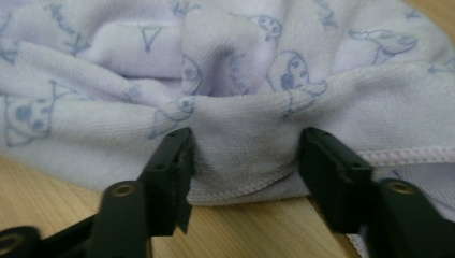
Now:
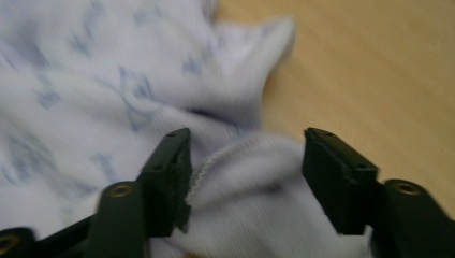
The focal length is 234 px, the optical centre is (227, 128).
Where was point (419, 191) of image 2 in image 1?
on the gripper
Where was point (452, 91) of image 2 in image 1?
out of view
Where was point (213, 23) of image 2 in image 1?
out of view
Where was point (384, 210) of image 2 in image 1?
on the gripper
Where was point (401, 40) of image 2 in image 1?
out of view
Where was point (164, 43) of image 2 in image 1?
out of view
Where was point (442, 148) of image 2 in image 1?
out of view
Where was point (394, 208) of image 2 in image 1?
on the gripper
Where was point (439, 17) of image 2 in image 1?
out of view
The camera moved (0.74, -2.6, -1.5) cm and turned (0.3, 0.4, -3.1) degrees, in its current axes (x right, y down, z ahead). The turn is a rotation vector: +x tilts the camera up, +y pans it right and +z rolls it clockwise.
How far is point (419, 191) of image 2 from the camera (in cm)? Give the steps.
Match in image 1: it moves with the camera, so can't triangulate
Depth ≈ 6.3 cm
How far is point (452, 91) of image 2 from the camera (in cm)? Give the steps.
Match in image 1: out of view, so can't triangulate
Depth ≈ 19.0 cm
